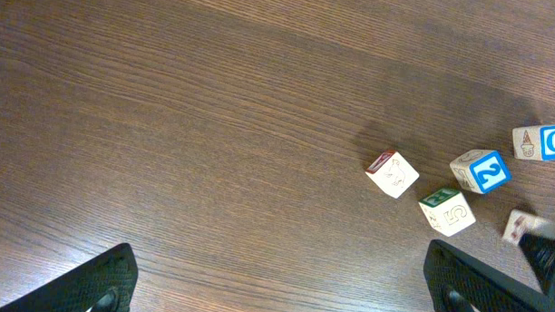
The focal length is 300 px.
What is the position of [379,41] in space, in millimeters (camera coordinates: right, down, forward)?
(100, -112, 284)

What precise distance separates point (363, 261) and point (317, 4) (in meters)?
0.258

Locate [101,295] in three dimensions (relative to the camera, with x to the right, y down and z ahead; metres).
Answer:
(-0.047, 0.037, 0.079)

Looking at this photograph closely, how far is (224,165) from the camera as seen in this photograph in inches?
11.52

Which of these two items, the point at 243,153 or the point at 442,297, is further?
the point at 243,153

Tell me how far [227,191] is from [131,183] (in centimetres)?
9.6

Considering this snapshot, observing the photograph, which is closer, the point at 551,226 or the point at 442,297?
the point at 442,297

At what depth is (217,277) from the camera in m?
0.298

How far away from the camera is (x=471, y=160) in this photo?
0.865 ft

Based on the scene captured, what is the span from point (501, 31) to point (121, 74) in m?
0.376

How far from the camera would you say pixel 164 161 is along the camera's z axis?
293 mm

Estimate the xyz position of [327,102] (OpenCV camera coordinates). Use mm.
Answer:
(49, -53, 288)

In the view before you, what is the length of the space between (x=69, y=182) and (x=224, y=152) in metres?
0.159

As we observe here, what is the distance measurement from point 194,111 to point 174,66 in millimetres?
47

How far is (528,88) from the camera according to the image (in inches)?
11.18

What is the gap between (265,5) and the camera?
284mm

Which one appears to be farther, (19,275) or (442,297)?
(19,275)

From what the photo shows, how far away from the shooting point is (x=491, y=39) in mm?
282

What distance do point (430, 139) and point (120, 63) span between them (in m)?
0.315

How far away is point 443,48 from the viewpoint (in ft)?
0.930

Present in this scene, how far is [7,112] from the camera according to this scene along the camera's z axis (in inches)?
11.55
